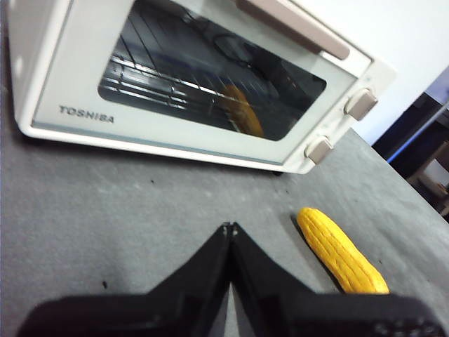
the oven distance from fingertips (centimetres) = 16.9
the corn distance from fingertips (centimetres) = 26.8
